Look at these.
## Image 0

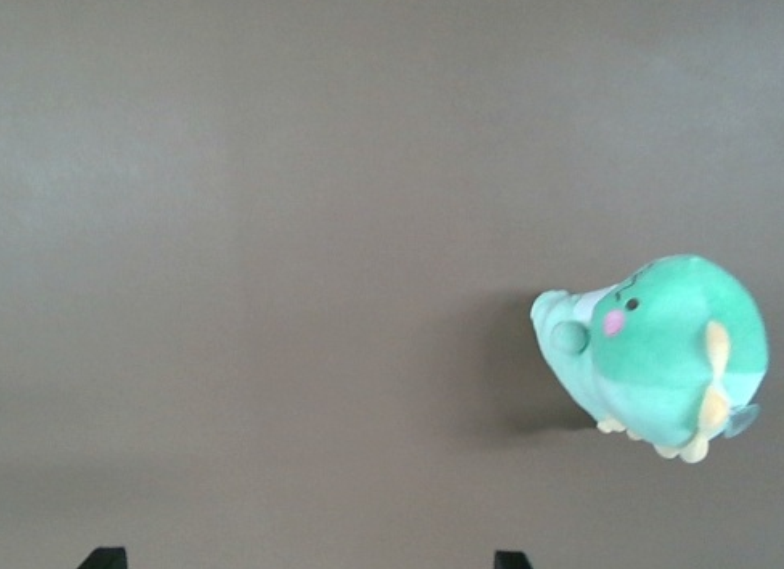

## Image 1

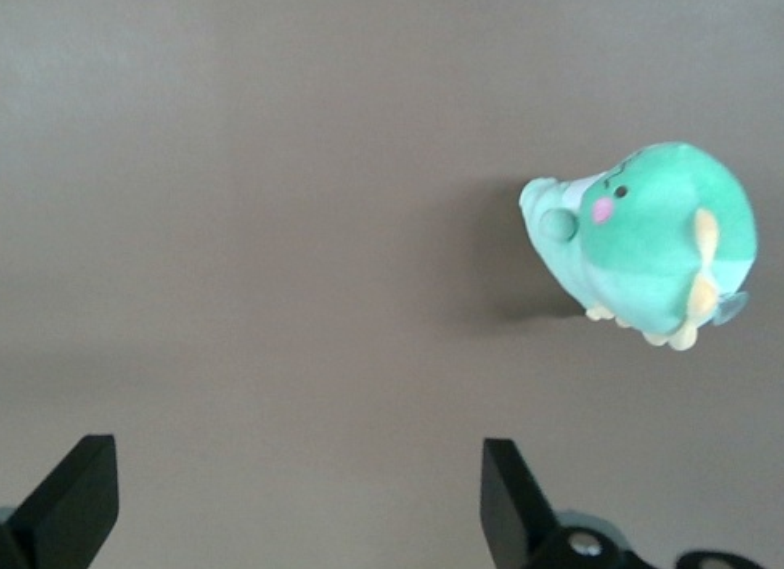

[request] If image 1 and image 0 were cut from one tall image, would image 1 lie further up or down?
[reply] down
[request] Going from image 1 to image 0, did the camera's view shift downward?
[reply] no
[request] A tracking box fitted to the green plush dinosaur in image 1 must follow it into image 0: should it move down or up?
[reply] down
